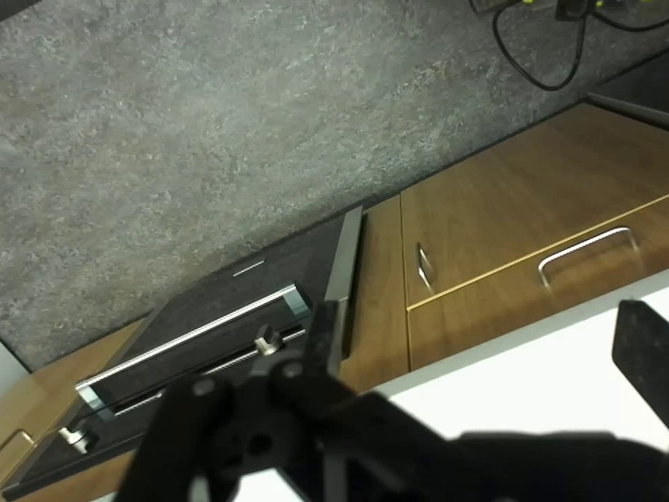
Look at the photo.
### Estimate the distance from the camera to the surface at (x=180, y=142).
A: 250.2 centimeters
B: 492.3 centimeters
C: 127.1 centimeters
C

### Estimate the distance from the camera to the surface at (x=514, y=42).
A: 37.1 centimeters
B: 110.6 centimeters
C: 64.1 centimeters
B

### Estimate the distance from the camera to the surface at (x=110, y=475).
A: 28.5 centimeters
B: 43.8 centimeters
C: 67.2 centimeters
D: 18.6 centimeters
C

### Estimate the distance from the camera to the surface at (x=104, y=171).
A: 132.1 centimeters
B: 410.7 centimeters
C: 232.9 centimeters
D: 724.1 centimeters
A

### Estimate the distance from the camera to the surface at (x=405, y=284).
A: 15.8 centimeters
B: 72.8 centimeters
C: 33.9 centimeters
D: 156.5 centimeters
B

### Estimate the distance from the camera to the surface at (x=320, y=332).
A: 7.9 centimeters
B: 13.5 centimeters
B

